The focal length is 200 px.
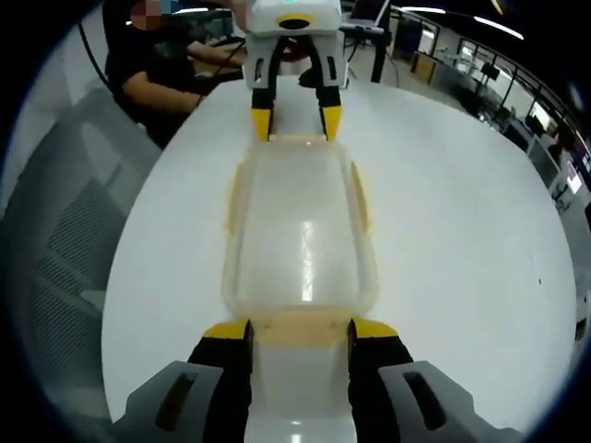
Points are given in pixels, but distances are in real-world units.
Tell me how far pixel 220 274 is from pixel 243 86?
39.8 cm

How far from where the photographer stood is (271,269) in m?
0.130

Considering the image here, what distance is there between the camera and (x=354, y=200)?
6.22 inches

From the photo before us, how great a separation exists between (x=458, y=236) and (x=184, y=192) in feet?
0.957

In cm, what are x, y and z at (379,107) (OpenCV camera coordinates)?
(14.3, -21.3, 27.8)

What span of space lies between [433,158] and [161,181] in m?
0.358

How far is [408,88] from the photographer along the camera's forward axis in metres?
2.247

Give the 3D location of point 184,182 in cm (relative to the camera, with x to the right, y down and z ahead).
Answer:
(-12.7, -5.0, 18.6)

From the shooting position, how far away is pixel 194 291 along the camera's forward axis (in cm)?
13.0

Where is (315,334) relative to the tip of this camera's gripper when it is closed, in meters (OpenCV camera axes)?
(-0.001, 0.011, -0.020)

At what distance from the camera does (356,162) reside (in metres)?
0.197

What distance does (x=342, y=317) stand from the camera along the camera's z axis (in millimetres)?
112

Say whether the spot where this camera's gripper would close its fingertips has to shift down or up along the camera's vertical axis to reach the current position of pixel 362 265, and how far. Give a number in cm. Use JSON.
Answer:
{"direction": "up", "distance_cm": 2.8}

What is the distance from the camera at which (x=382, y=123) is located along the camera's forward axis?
248 mm

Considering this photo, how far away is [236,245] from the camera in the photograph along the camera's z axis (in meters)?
0.143

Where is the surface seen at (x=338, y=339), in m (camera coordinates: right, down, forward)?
(0.025, 0.071, 0.107)

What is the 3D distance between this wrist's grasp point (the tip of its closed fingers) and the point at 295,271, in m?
0.029

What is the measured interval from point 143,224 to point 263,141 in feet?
0.534

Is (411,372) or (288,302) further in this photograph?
(288,302)

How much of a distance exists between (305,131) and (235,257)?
176 millimetres

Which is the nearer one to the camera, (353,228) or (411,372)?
(411,372)

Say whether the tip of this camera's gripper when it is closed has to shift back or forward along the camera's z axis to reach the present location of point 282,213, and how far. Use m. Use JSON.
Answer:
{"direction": "forward", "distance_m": 0.024}

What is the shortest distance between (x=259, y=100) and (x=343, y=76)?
88mm

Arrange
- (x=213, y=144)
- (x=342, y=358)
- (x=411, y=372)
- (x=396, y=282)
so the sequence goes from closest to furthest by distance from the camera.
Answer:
1. (x=411, y=372)
2. (x=342, y=358)
3. (x=396, y=282)
4. (x=213, y=144)

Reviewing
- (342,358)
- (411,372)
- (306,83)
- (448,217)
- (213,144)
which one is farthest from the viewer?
(306,83)

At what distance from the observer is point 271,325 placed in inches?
4.30

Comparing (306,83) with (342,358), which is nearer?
(342,358)
